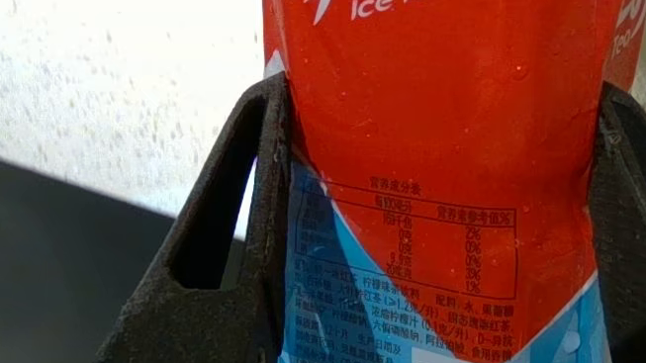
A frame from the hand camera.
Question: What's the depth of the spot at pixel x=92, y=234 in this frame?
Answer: About 93.5 centimeters

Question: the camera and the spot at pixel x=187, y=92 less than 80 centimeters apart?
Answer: Yes

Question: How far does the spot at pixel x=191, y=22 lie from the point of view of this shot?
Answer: About 34.8 centimeters

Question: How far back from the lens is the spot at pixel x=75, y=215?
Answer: About 90.0 centimeters

